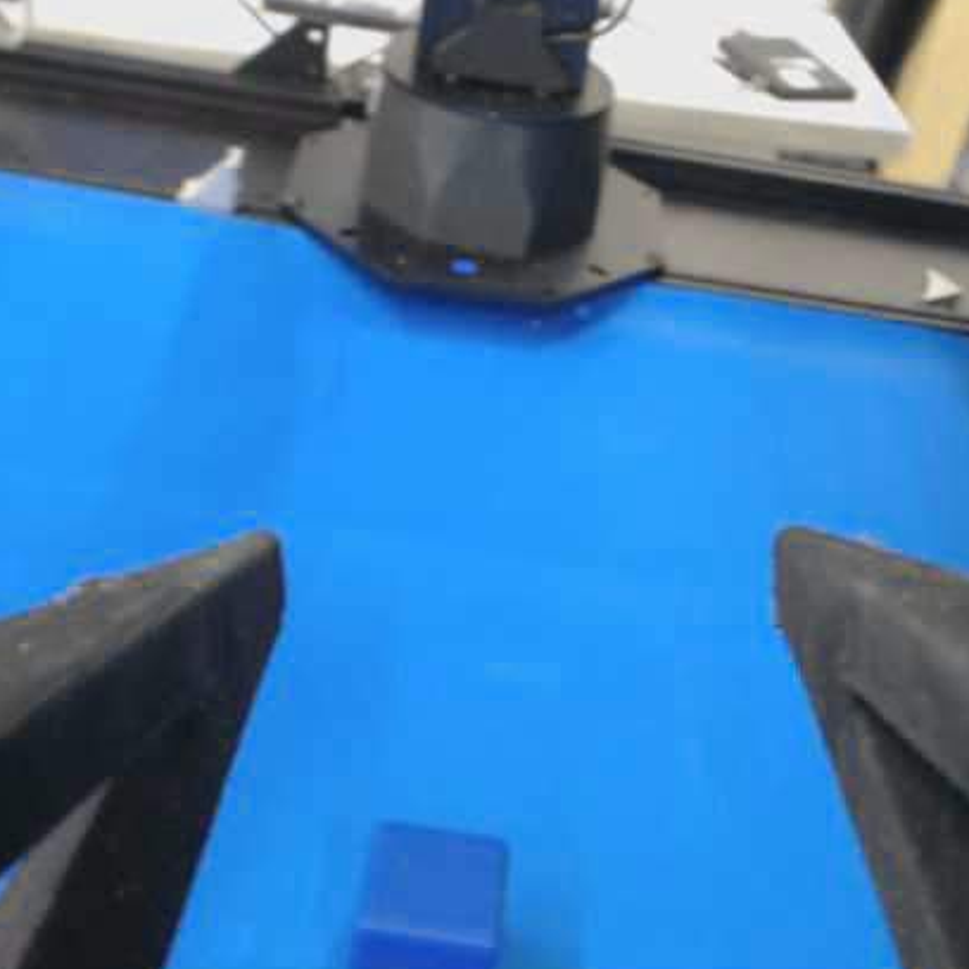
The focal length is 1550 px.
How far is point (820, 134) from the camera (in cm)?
115.3
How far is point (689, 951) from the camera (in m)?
0.48
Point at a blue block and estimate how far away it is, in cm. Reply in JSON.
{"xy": [431, 913], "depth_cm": 42.7}
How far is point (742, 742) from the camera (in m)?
0.56
